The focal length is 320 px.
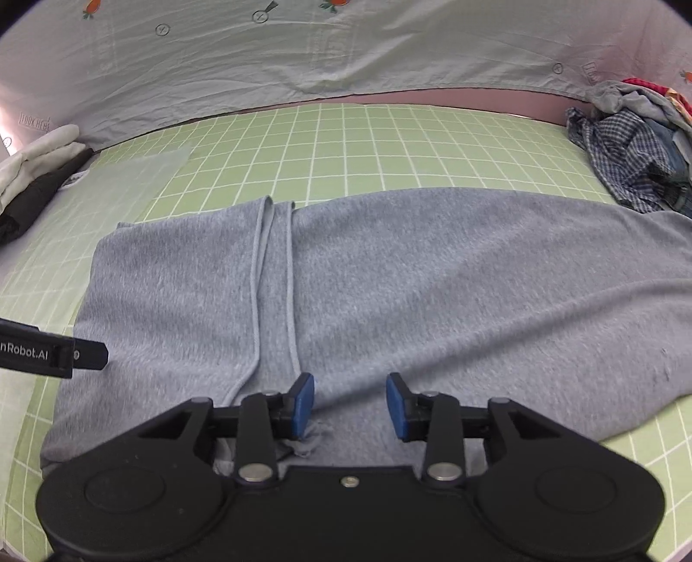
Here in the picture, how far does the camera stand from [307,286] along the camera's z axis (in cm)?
23.1

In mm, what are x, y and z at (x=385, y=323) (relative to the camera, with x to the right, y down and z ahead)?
(21, 14, 208)

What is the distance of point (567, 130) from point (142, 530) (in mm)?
714

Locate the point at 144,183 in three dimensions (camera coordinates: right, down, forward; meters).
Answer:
(-0.294, -0.167, 0.365)

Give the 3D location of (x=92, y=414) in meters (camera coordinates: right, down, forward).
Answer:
(-0.176, 0.076, 0.156)

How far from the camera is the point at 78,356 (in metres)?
0.138

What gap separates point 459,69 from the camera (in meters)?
0.467

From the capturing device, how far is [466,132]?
0.428m

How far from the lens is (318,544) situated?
3.9 cm

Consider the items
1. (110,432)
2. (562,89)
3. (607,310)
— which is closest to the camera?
(110,432)

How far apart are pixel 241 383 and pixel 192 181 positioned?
30.0 centimetres

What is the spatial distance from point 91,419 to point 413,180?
36.5 cm

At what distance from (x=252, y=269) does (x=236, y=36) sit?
19.70 inches

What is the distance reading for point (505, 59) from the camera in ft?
1.453

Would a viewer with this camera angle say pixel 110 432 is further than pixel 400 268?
No

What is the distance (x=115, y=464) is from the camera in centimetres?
4.8

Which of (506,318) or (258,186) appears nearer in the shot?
(506,318)

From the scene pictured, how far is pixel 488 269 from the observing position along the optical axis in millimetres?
237

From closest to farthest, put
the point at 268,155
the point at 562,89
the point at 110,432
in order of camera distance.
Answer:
the point at 110,432, the point at 268,155, the point at 562,89

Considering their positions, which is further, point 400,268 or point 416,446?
point 400,268

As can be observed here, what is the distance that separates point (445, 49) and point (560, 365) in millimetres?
565

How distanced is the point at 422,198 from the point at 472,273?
88 mm

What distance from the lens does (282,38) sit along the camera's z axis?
414 mm
